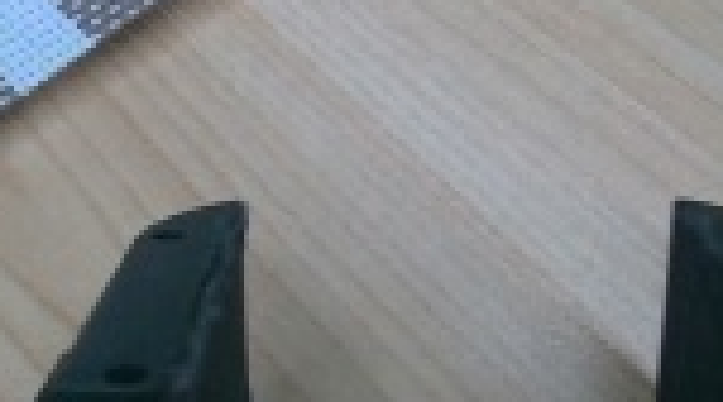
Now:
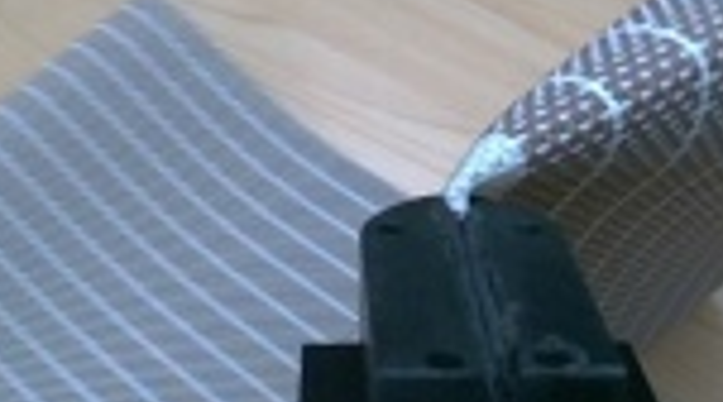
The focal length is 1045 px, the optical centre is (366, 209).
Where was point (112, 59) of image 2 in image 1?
out of view
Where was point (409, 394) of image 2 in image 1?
on the gripper
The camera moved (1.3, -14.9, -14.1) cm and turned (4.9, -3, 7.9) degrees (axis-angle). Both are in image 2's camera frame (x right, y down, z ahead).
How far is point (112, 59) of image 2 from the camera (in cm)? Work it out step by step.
Match in image 1: out of view, so can't triangulate
Depth ≈ 39.8 cm
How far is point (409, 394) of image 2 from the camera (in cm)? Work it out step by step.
Match in image 1: it moves with the camera, so can't triangulate
Depth ≈ 7.7 cm
